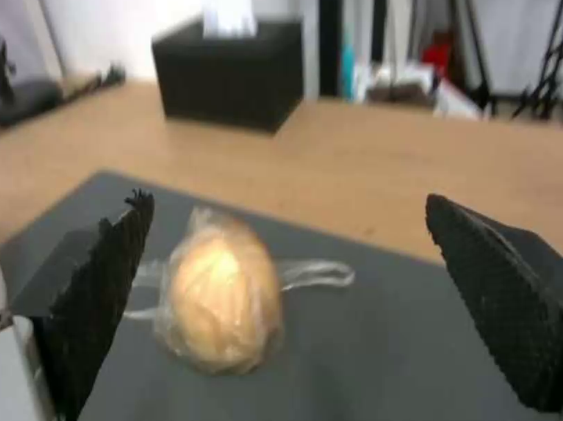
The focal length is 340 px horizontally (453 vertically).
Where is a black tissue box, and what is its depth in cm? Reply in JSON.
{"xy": [244, 82], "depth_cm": 43.1}
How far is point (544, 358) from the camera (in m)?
0.07
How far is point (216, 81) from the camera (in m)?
0.45
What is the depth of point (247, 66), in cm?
42.1
